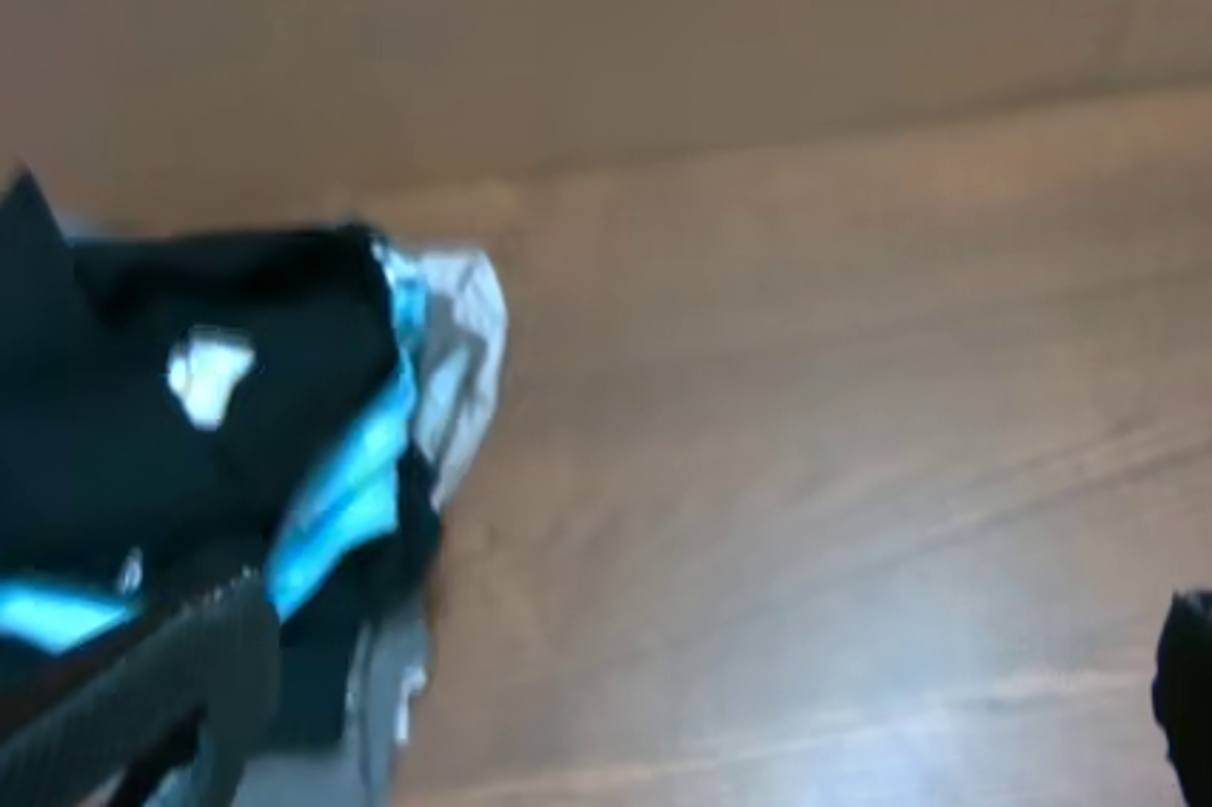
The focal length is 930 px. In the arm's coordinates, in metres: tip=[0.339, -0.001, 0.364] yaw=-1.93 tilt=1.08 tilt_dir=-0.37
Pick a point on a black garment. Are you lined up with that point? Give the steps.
Black garment: pixel (35, 409)
Where the gripper would land if lowered vertically: below the image
Gap right in the image ≈ -0.231 m
Gap up in the image ≈ 0.122 m
Image right, in the arm's axes = (cos(yaw), sin(yaw)) = (cos(-1.93), sin(-1.93)) = (-0.352, -0.936)
Image up, in the arm's axes = (-sin(yaw), cos(yaw)) = (0.936, -0.352)
Move = gap right × image right + gap up × image up = -0.231 × (-0.352, -0.936) + 0.122 × (0.936, -0.352) = (0.196, 0.173) m
New position = tip + move = (0.339, -0.001) + (0.196, 0.173) = (0.535, 0.172) m
Distance to move = √(0.196² + 0.173²) = 0.261 m
Lined up (within 0.02 m)? 0.261 ≥ 0.02, so no
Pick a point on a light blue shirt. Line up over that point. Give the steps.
Light blue shirt: pixel (355, 474)
Where the gripper would land if lowered vertically: below the image
Gap right in the image ≈ -0.144 m
Gap up in the image ≈ 0.131 m
Image right, in the arm's axes = (cos(yaw), sin(yaw)) = (cos(-1.93), sin(-1.93)) = (-0.352, -0.936)
Image up, in the arm's axes = (-sin(yaw), cos(yaw)) = (0.936, -0.352)
Move = gap right × image right + gap up × image up = -0.144 × (-0.352, -0.936) + 0.131 × (0.936, -0.352) = (0.173, 0.089) m
New position = tip + move = (0.339, -0.001) + (0.173, 0.089) = (0.512, 0.088) m
Distance to move = √(0.173² + 0.089²) = 0.195 m
Lined up already (within 0.02 m)? 0.195 ≥ 0.02, so no
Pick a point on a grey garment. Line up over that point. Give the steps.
Grey garment: pixel (397, 688)
Where the gripper would land if lowered vertically: below the image
Gap right in the image ≈ -0.139 m
Gap up in the image ≈ 0.069 m
Image right, in the arm's axes = (cos(yaw), sin(yaw)) = (cos(-1.93), sin(-1.93)) = (-0.352, -0.936)
Image up, in the arm's axes = (-sin(yaw), cos(yaw)) = (0.936, -0.352)
Move = gap right × image right + gap up × image up = -0.139 × (-0.352, -0.936) + 0.069 × (0.936, -0.352) = (0.114, 0.106) m
New position = tip + move = (0.339, -0.001) + (0.114, 0.106) = (0.453, 0.105) m
Distance to move = √(0.114² + 0.106²) = 0.156 m
Lined up already (within 0.02 m)? 0.156 ≥ 0.02, so no
